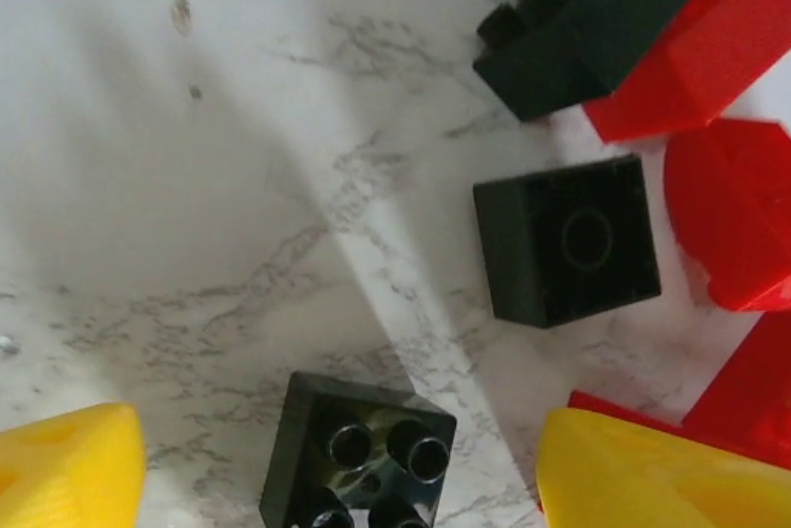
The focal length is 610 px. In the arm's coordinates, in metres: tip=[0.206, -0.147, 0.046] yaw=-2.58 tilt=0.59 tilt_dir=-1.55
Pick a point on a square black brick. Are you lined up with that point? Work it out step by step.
Square black brick: at (360, 460)
Where the gripper would land: (308, 405)
Offset right in the picture ≈ 0.009 m
Offset up in the picture ≈ -0.010 m
Picture right, in the arm's axes = (cos(yaw), sin(yaw)) = (cos(-2.58), sin(-2.58)) = (-0.846, -0.533)
Picture up, in the arm's axes = (-sin(yaw), cos(yaw)) = (0.533, -0.846)
Move = offset right × picture right + offset up × picture up = 0.009 × (-0.846, -0.533) + (-0.010) × (0.533, -0.846) = (-0.013, 0.004) m
New position = tip + move = (0.206, -0.147) + (-0.013, 0.004) = (0.193, -0.143) m
Distance to move = √((-0.013)² + 0.004²) = 0.014 m
Lined up (within 0.02 m)? 0.014 < 0.02, so yes
